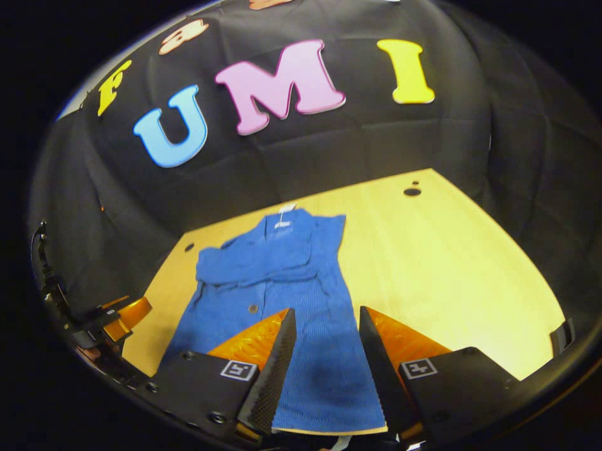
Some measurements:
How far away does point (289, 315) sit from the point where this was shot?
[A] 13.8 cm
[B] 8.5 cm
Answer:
A
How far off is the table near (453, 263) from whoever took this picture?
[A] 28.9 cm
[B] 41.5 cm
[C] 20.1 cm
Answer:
A
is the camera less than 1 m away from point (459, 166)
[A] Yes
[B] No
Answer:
A
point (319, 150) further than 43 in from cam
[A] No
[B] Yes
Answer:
A
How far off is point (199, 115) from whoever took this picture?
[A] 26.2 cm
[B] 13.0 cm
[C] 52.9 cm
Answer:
C
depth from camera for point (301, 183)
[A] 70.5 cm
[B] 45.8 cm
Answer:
A
